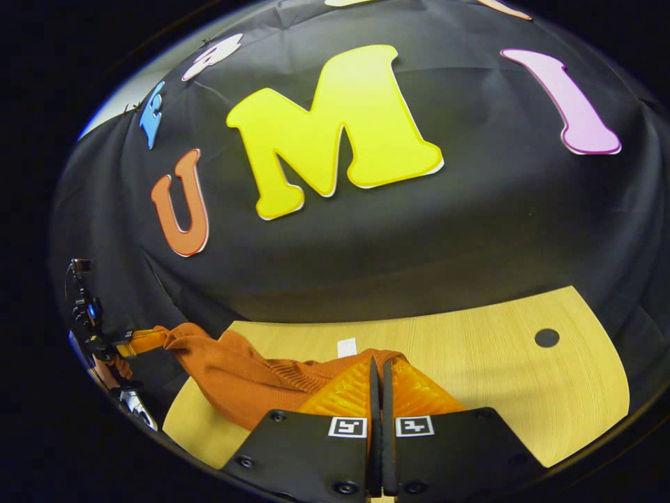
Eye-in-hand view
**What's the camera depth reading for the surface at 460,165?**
It's 276 millimetres away.

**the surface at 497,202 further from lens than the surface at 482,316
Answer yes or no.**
no

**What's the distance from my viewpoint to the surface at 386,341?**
The surface at 386,341 sits about 460 millimetres away.

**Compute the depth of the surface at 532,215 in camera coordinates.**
Approximately 266 millimetres.

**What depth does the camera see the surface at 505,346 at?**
The depth is 297 millimetres.

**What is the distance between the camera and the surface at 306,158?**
About 349 millimetres.

